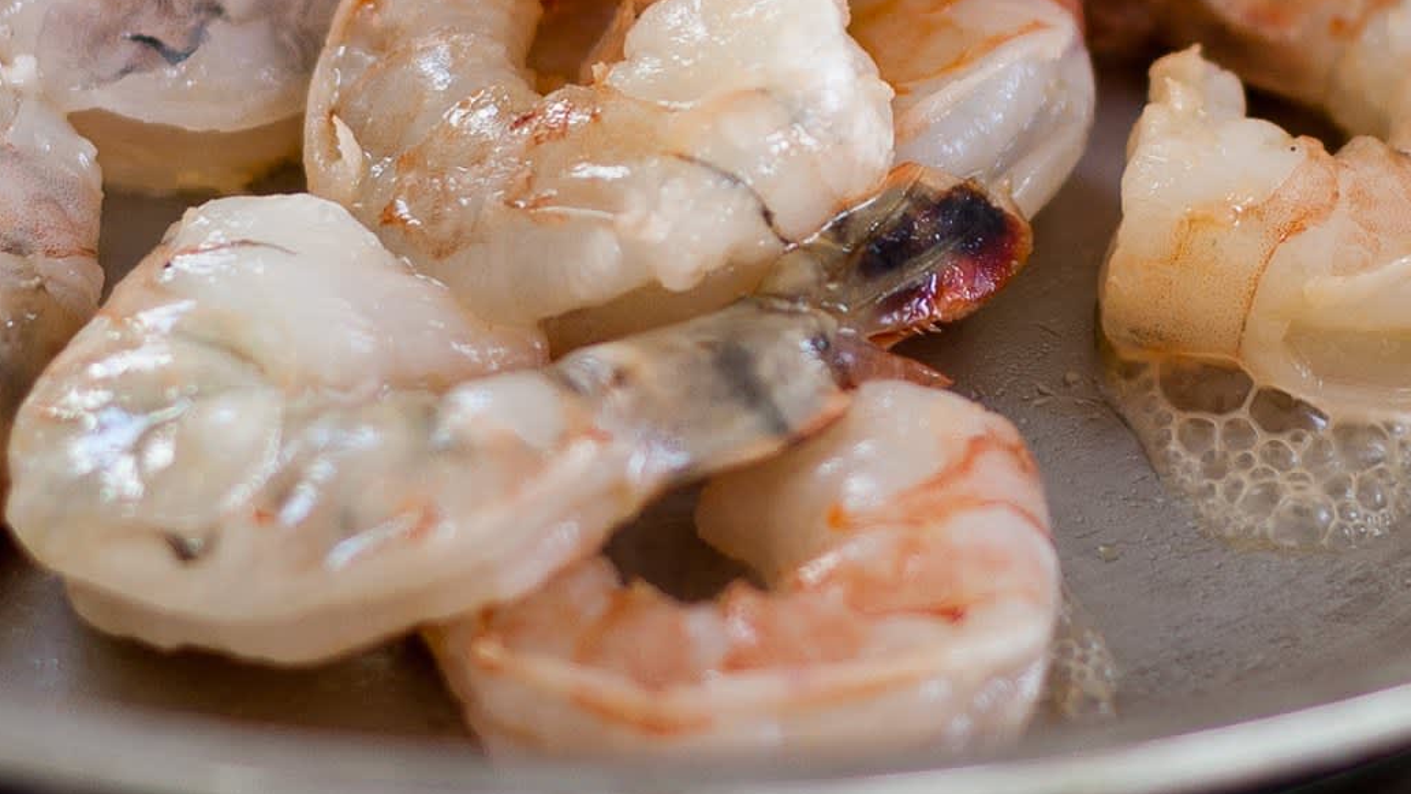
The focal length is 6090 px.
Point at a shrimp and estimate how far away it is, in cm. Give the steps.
Location: (418, 421)
Edge pixels: (8, 503), (1007, 274)
Span in the image = √((1007 − 8)² + (503 − 274)²) = 1025 px
True span ≈ 7.5 cm
Depth = focal length × true span ÷ span in the image = 6090 × 7.5 ÷ 1025 = 44.6 cm
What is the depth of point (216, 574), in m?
0.439
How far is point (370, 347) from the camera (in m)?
0.456
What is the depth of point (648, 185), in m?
0.467
